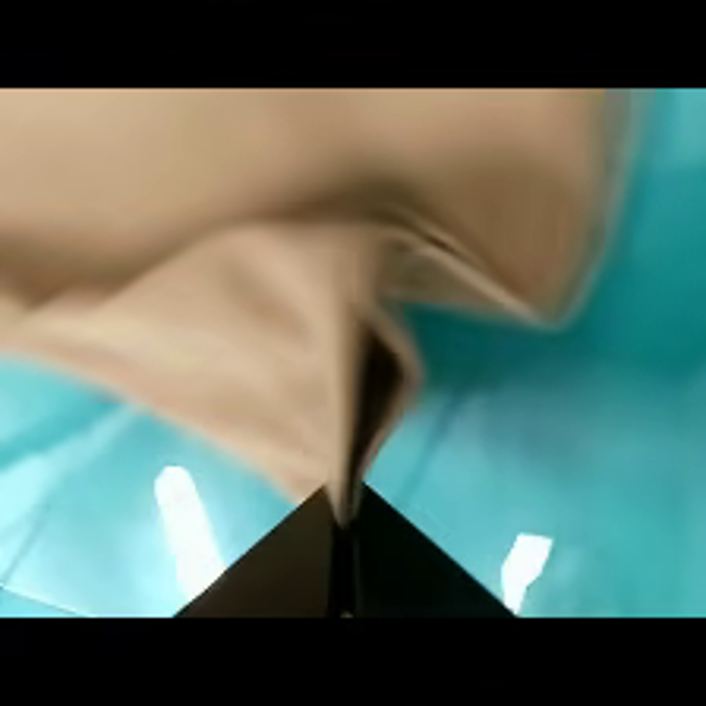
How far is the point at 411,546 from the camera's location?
129mm
